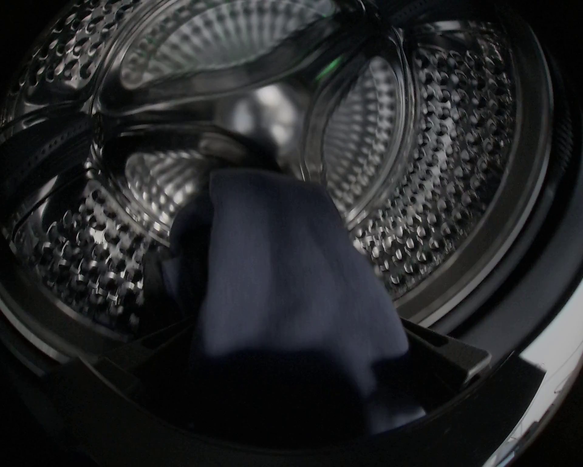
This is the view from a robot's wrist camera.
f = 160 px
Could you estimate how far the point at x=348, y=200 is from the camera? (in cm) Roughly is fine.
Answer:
It's roughly 28 cm from the lens.
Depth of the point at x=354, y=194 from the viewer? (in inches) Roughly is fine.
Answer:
About 11 in.
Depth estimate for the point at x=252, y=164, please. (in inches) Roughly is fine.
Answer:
About 7 in.
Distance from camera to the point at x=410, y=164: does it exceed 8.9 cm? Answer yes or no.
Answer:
yes
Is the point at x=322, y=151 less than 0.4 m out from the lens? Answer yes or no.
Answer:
yes
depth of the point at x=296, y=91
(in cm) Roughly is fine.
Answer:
Somewhere near 13 cm.
